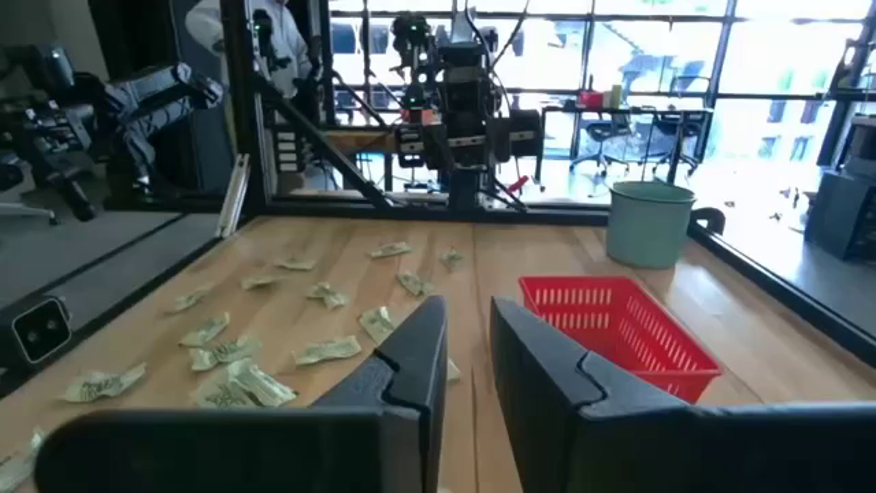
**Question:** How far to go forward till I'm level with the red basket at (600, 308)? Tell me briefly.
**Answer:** About 29.0 centimeters.

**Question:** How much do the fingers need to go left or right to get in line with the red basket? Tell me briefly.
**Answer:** Probably 14.9 centimeters to the right.

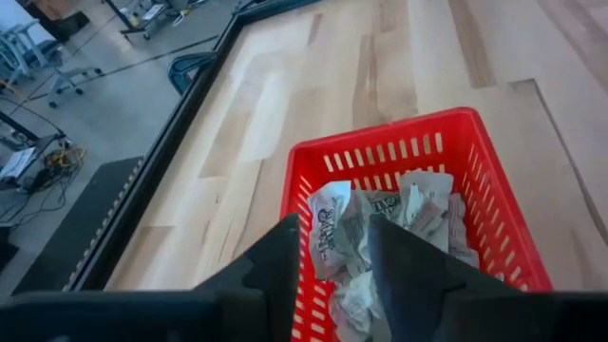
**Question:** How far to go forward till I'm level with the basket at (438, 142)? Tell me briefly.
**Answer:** About 8.9 centimeters.

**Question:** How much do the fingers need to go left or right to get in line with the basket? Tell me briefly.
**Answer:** Probably 7.1 centimeters to the right.

